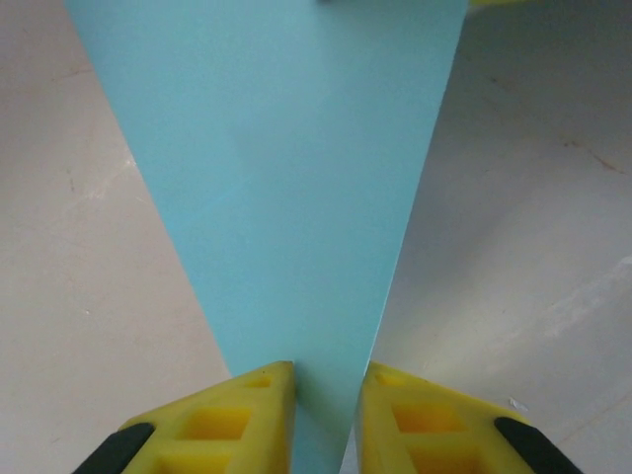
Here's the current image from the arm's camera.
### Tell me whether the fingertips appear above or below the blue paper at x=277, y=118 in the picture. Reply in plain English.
In the picture, the fingertips are below the blue paper at x=277, y=118.

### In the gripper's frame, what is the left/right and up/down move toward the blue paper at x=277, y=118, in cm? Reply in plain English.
The alignment correction needed for the blue paper at x=277, y=118 in the tool frame is 1.3 centimeters to the left and 5.4 centimeters up.

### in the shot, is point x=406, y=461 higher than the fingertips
No.

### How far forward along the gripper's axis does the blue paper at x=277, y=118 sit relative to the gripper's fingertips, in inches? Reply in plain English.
The approach-axis offset between the TCP and the blue paper at x=277, y=118 is 1.7 inches.

